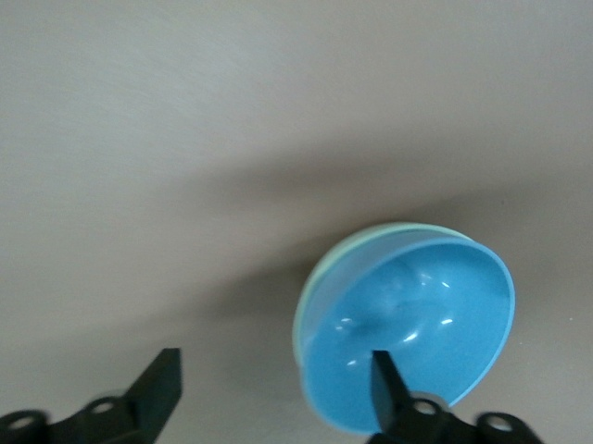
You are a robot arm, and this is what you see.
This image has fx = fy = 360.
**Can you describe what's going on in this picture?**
A blue bowl and a pale green bowl are nested together on a plain, light greyish surface. Two black gripper fingers reach in from the bottom edge, and one of them overlaps the blue bowl. Soft shadows spread out across the surface behind the bowls.

**From where this photo was taken, how far away is the blue bowl at 421,320? Answer in a sentence.**
The distance between the camera and the blue bowl at 421,320 comes out to 10.1 inches.

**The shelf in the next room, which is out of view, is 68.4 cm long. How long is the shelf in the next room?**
68.4 cm

**Using depth, how far is the spot at pixel 31,36 from the blue bowl at 421,320? Answer in a sentence.**
A string stretched from the spot at pixel 31,36 to the blue bowl at 421,320 would measure 11.8 inches.

**I want to know how far the spot at pixel 562,351 is from the camera. Answer in a sentence.**
The picture puts the spot at pixel 562,351 at a depth of 12.2 inches.

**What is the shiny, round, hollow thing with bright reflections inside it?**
It is a bowl, nested with another one.

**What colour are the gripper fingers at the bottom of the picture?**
The gripper fingers are black.

**I want the one farther from the camera, the spot at pixel 185,340 or the spot at pixel 484,41. Answer in a sentence.**
Between the spot at pixel 484,41 and the spot at pixel 185,340, the one that lies farther from the camera is the spot at pixel 185,340.

